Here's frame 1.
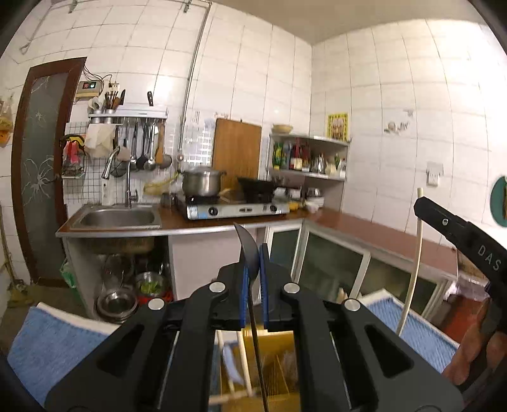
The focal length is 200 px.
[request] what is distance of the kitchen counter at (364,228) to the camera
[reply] 1.24 m
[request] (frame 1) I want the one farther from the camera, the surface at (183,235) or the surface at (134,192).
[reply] The surface at (134,192)
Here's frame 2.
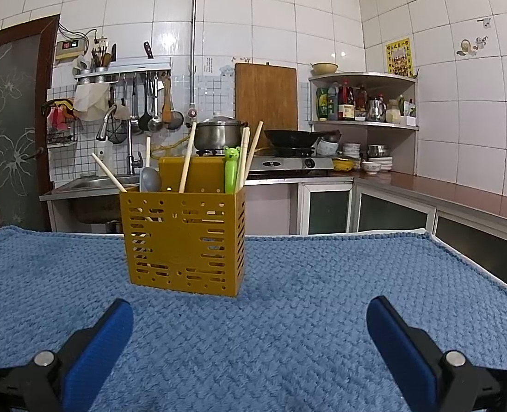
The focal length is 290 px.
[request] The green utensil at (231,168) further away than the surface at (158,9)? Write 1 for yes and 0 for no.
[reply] 0
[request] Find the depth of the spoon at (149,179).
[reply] 0.38 m
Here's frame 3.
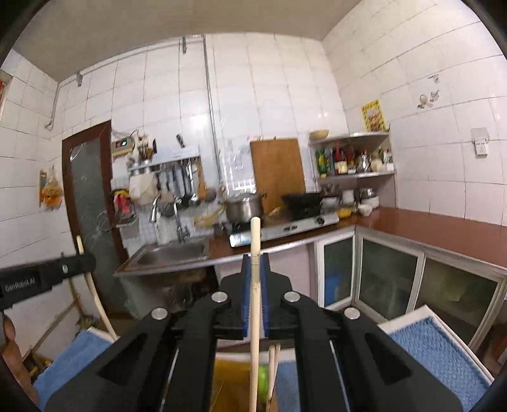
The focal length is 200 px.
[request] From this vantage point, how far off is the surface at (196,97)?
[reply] 1.41 m
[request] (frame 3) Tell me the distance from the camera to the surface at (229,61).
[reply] 1.43 m
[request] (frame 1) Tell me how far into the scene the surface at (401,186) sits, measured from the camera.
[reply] 1.22 m
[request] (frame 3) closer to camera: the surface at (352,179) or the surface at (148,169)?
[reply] The surface at (148,169)
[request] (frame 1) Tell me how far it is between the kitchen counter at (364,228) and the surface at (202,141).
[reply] 1.39 m
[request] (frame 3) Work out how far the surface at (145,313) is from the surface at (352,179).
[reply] 2.09 m
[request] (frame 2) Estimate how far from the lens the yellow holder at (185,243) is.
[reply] 0.34 m
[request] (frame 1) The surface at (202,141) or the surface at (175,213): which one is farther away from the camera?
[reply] The surface at (202,141)
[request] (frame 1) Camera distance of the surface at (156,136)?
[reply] 1.22 m
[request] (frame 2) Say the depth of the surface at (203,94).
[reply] 1.68 m
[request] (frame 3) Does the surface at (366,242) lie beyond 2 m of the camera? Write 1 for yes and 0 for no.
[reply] 0
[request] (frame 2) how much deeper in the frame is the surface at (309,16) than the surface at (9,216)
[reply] 0.33 m
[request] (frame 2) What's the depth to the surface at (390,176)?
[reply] 1.53 m
